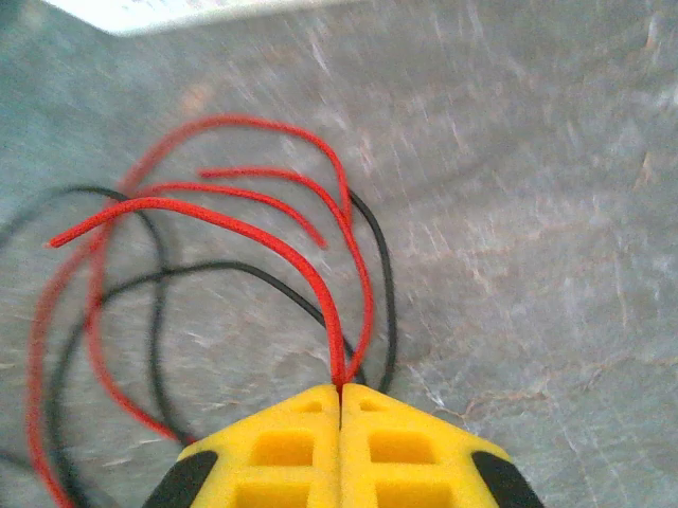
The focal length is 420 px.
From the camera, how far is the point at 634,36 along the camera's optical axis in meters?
0.17

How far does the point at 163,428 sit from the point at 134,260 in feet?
0.24

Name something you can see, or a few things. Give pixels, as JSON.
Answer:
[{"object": "red cable", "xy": [323, 302]}, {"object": "black cable", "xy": [389, 307]}]

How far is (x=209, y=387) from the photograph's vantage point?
6.58 inches

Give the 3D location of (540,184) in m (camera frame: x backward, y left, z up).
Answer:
(-0.161, -0.077, 0.026)

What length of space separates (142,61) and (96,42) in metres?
0.03

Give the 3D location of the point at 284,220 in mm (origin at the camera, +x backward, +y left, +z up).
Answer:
(-175, 25, 13)

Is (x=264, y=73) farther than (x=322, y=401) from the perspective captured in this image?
Yes

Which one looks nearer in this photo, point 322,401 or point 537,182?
point 322,401

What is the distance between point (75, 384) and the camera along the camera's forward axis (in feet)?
0.58

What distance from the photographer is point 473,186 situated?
0.17m

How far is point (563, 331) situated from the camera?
150 mm

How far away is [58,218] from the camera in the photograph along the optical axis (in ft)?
0.63

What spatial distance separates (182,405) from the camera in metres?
0.17

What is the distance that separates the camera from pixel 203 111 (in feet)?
0.62

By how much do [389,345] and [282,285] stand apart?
48mm

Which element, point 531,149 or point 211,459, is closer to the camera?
point 211,459

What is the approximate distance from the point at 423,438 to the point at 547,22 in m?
0.18
